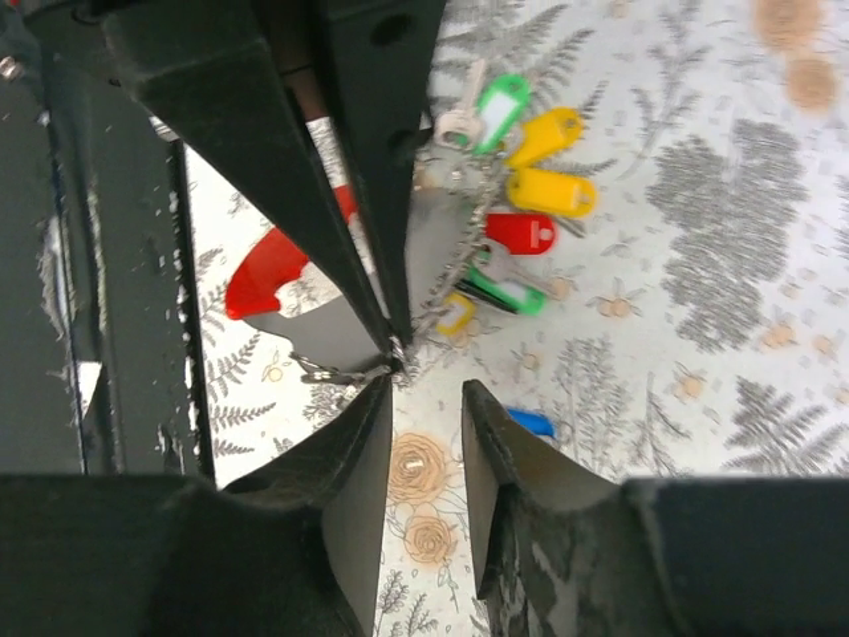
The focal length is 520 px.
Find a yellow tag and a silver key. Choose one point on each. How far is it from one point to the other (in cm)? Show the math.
Yellow tag: at (552, 132), depth ≈ 27.6 cm
Silver key: at (496, 264), depth ≈ 27.8 cm
Offset across the image ≈ 7.7 cm
Depth offset = 27.8 − 27.6 = 0.2 cm
Total distance = √(offset across the image² + depth offset²) = √(7.7² + 0.2²) = 7.7 cm
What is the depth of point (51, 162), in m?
0.27
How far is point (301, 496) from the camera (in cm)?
6.6
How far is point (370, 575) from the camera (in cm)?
10.2
